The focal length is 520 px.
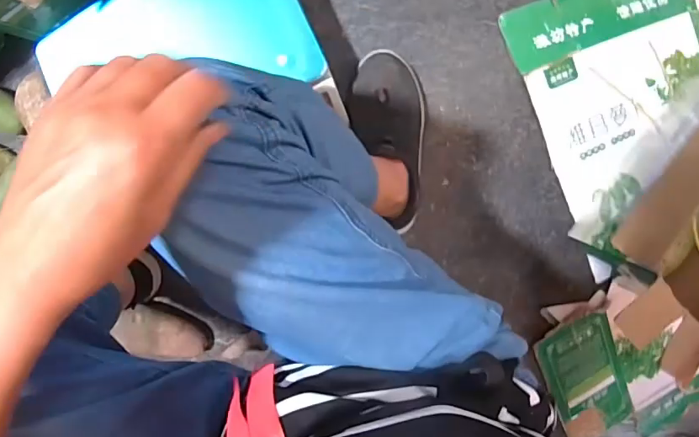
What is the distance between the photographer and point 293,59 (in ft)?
1.89

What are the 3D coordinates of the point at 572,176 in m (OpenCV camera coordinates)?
(0.336, -0.069, 0.733)

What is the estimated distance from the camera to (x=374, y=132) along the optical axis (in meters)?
0.63

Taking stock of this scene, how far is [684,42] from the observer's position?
27.34 inches

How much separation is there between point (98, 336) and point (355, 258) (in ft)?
0.93

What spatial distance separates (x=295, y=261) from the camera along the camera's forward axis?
0.33 metres

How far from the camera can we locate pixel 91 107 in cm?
18.9

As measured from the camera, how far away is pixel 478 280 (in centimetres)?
75.6

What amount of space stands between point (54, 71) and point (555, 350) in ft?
2.81

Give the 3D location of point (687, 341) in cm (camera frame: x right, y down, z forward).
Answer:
(39.0, 13.8, 49.6)

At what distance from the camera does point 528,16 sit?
26.78 inches

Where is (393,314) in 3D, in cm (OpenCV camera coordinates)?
(3.1, 6.8, 36.4)

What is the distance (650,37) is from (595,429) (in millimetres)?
702

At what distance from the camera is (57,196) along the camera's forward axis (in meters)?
0.18

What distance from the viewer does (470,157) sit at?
0.72 metres

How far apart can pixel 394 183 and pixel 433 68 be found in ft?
0.63
